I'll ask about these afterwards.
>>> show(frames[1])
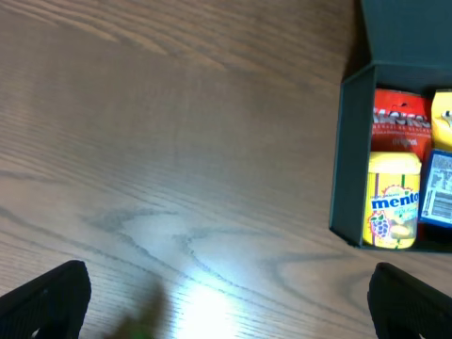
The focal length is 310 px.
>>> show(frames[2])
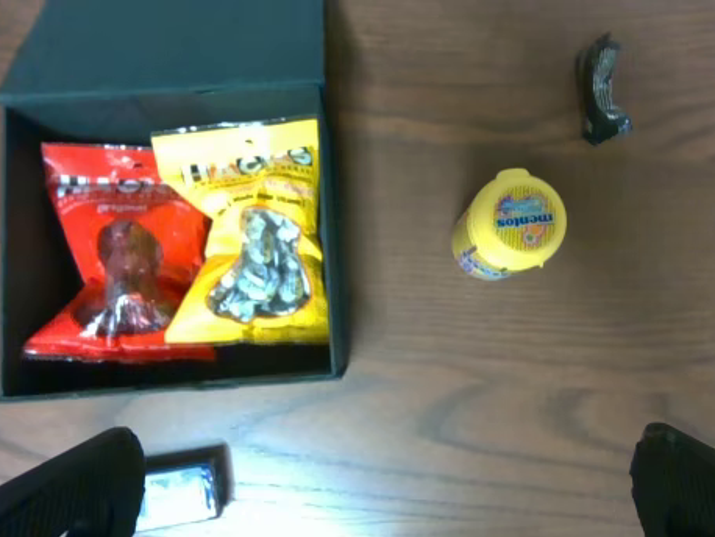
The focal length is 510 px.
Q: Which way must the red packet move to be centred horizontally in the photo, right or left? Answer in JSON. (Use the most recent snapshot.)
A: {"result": "right"}
